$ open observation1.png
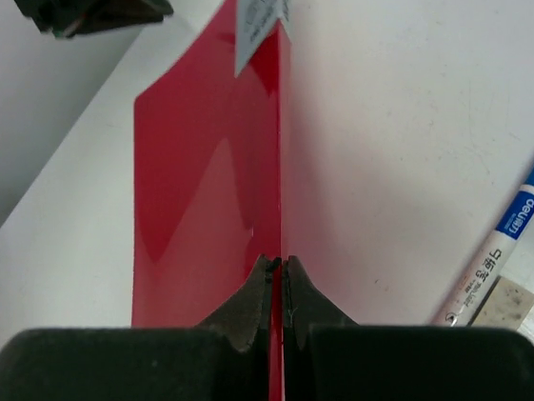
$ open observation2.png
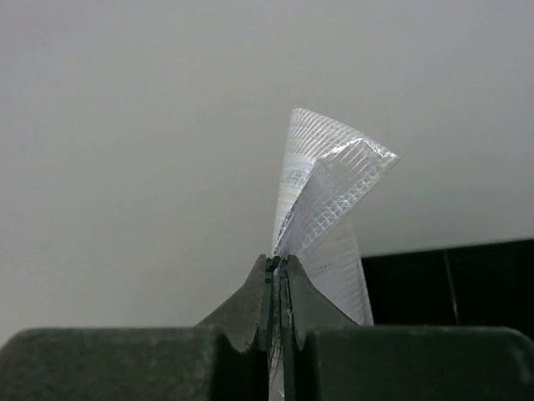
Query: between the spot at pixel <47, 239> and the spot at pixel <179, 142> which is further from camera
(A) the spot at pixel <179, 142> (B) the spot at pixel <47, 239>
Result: B
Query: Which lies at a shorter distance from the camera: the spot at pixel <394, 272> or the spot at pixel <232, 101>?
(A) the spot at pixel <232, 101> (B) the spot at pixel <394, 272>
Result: B
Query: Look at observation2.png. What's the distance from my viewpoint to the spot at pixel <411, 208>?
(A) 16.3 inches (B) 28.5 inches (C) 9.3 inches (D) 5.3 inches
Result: A
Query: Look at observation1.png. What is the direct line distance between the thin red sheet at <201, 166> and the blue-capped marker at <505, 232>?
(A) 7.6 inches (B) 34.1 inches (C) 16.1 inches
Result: A
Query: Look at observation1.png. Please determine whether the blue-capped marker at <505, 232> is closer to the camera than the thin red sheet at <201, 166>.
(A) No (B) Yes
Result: B
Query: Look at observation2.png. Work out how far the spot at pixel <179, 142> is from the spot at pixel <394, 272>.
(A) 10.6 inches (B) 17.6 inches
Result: A
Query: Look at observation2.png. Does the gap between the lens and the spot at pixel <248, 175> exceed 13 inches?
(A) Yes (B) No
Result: A
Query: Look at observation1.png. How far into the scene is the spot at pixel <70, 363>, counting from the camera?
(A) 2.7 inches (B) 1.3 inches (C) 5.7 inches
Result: B
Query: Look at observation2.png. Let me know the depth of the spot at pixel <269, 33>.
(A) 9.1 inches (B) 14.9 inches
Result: B
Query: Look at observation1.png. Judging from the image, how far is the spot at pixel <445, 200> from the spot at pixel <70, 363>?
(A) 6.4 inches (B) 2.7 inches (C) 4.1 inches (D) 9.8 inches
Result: D
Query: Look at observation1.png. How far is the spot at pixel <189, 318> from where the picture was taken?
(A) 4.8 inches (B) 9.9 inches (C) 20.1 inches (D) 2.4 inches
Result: B
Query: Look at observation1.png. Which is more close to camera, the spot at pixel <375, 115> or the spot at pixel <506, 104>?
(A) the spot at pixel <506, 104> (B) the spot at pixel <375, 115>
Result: A
